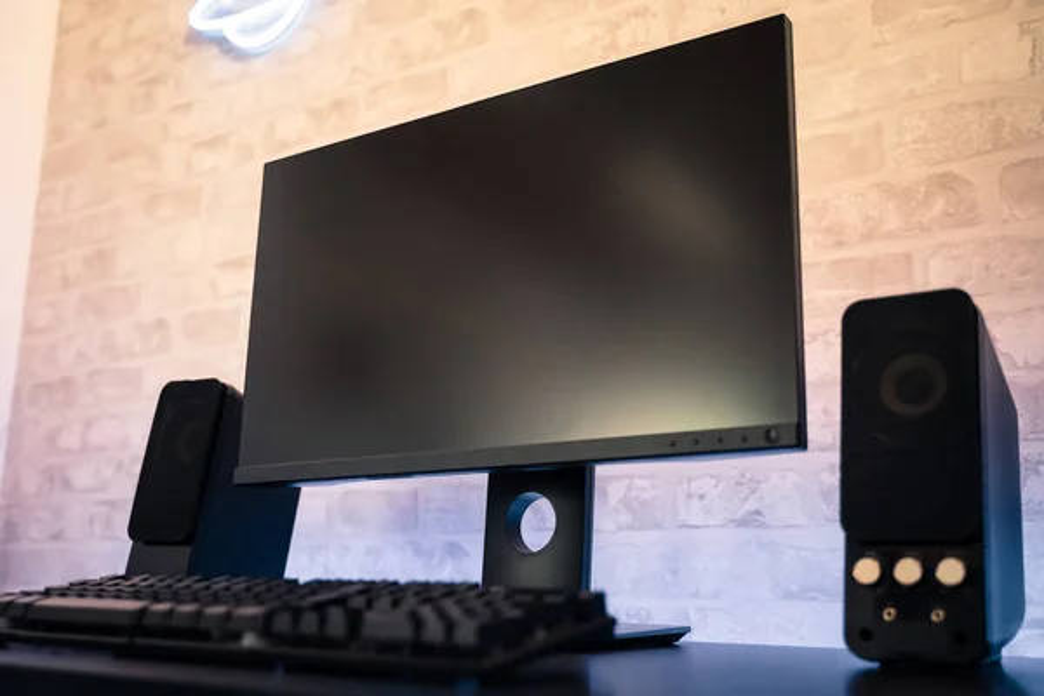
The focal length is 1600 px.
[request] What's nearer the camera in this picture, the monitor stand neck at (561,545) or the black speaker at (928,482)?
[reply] The black speaker
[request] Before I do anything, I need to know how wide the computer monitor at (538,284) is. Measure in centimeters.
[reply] 50.8 cm
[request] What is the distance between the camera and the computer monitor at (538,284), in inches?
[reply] 54.5 in
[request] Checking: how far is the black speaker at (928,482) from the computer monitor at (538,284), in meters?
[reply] 0.391 m
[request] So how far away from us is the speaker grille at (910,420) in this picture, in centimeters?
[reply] 117.4 cm
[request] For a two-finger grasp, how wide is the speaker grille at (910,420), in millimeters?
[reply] 99 mm
